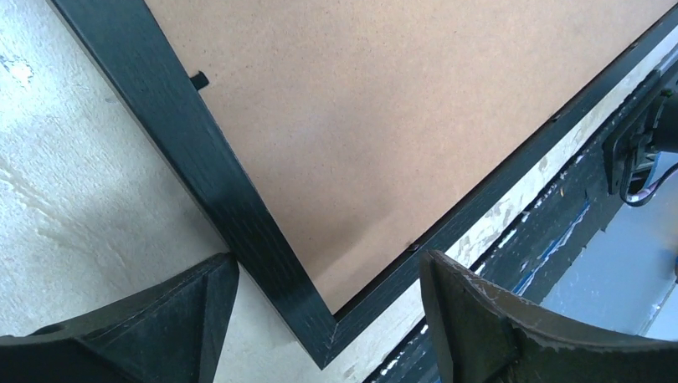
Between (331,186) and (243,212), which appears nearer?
(243,212)

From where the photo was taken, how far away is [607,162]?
35.1cm

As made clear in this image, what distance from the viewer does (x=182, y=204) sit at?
13.6cm

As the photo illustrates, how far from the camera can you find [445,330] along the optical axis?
0.116m

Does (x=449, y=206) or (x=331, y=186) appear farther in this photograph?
(x=449, y=206)

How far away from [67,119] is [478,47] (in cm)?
17.7

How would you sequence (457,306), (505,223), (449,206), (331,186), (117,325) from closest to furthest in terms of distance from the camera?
1. (117,325)
2. (457,306)
3. (331,186)
4. (449,206)
5. (505,223)

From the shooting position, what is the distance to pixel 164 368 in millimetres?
89

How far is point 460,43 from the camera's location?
175mm

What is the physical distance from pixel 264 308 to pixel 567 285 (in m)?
0.352

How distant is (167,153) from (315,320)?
0.096 meters

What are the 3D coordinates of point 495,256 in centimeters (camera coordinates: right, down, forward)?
(12.4, 5.1, 27.9)

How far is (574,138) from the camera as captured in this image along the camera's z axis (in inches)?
12.16

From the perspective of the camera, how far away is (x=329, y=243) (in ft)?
0.526

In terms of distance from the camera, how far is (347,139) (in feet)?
0.496

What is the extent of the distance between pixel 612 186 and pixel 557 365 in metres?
0.405

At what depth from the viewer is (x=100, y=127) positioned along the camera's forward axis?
116 mm

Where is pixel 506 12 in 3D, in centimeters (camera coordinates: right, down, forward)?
(8.9, -9.5, 18.9)

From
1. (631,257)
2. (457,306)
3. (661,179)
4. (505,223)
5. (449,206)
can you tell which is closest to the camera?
(457,306)

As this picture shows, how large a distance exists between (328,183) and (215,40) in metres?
0.067

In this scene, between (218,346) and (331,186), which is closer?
(218,346)

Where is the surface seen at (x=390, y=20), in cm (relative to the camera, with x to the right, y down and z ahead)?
(2.1, -7.0, 14.8)

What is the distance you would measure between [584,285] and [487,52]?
1.158ft
